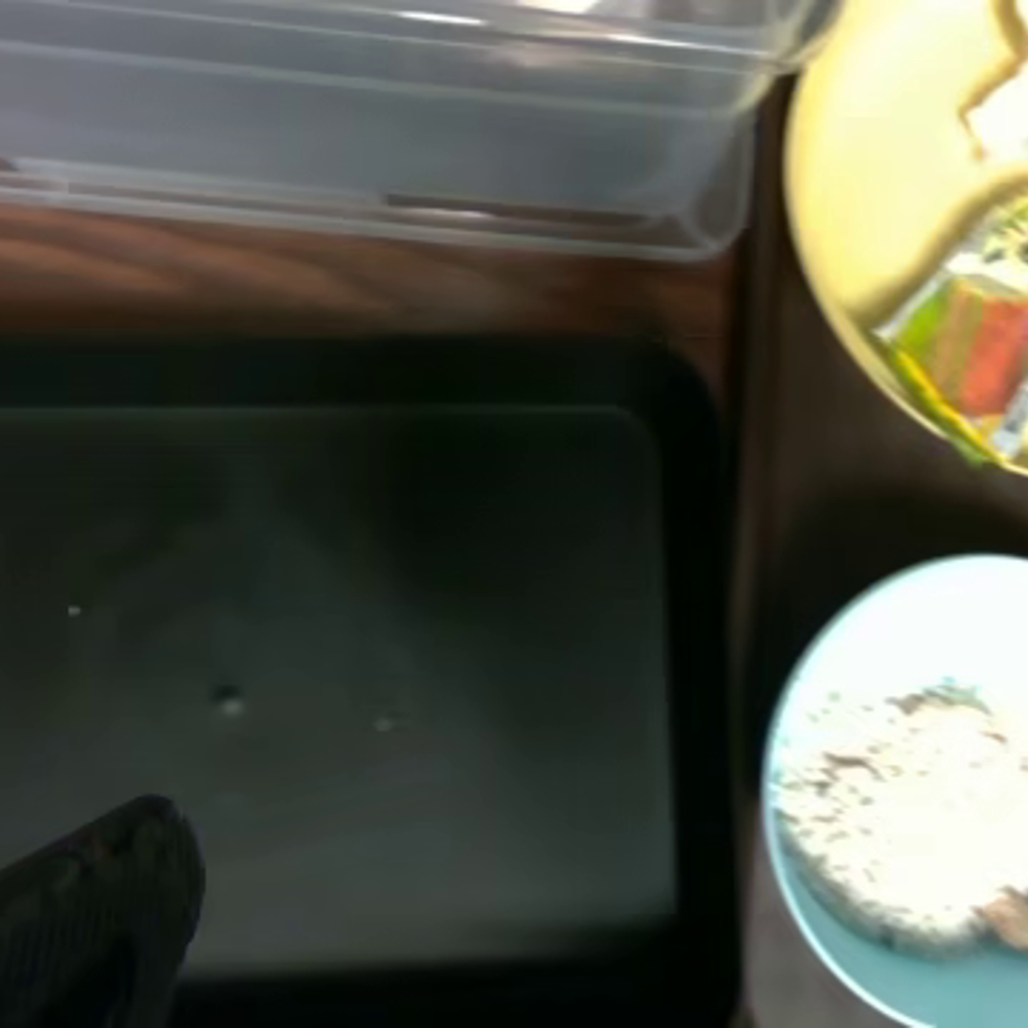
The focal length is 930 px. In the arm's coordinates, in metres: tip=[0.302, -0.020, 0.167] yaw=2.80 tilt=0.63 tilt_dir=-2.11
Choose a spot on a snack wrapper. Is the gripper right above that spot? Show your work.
Snack wrapper: pixel (980, 332)
Where the gripper would land: (535, 729)
Offset right in the picture ≈ 0.133 m
Offset up in the picture ≈ 0.119 m
Picture right, in the arm's axes = (cos(yaw), sin(yaw)) = (cos(2.80), sin(2.80)) = (-0.942, 0.335)
Picture up, in the arm's axes = (-sin(yaw), cos(yaw)) = (-0.335, -0.942)
Move = offset right × picture right + offset up × picture up = 0.133 × (-0.942, 0.335) + 0.119 × (-0.335, -0.942) = (-0.165, -0.068) m
New position = tip + move = (0.302, -0.020) + (-0.165, -0.068) = (0.137, -0.088) m
Distance to move = √((-0.165)² + (-0.068)²) = 0.178 m
Lined up (within 0.02 m)? 0.178 ≥ 0.02, so no
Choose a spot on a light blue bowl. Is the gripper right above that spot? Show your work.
Light blue bowl: pixel (989, 623)
Where the gripper would land: (535, 729)
Offset right in the picture ≈ 0.135 m
Offset up in the picture ≈ 0.031 m
Picture right, in the arm's axes = (cos(yaw), sin(yaw)) = (cos(2.80), sin(2.80)) = (-0.942, 0.335)
Picture up, in the arm's axes = (-sin(yaw), cos(yaw)) = (-0.335, -0.942)
Move = offset right × picture right + offset up × picture up = 0.135 × (-0.942, 0.335) + 0.031 × (-0.335, -0.942) = (-0.138, 0.016) m
New position = tip + move = (0.302, -0.020) + (-0.138, 0.016) = (0.164, -0.004) m
Distance to move = √((-0.138)² + 0.016²) = 0.139 m
Lined up (within 0.02 m)? 0.139 ≥ 0.02, so no
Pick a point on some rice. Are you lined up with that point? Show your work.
Rice: pixel (923, 798)
Where the gripper would land: (535, 729)
Offset right in the picture ≈ 0.113 m
Offset up in the picture ≈ -0.019 m
Picture right, in the arm's axes = (cos(yaw), sin(yaw)) = (cos(2.80), sin(2.80)) = (-0.942, 0.335)
Picture up, in the arm's axes = (-sin(yaw), cos(yaw)) = (-0.335, -0.942)
Move = offset right × picture right + offset up × picture up = 0.113 × (-0.942, 0.335) + (-0.019) × (-0.335, -0.942) = (-0.100, 0.056) m
New position = tip + move = (0.302, -0.020) + (-0.100, 0.056) = (0.202, 0.036) m
Distance to move = √((-0.100)² + 0.056²) = 0.115 m
Lined up (within 0.02 m)? 0.115 ≥ 0.02, so no
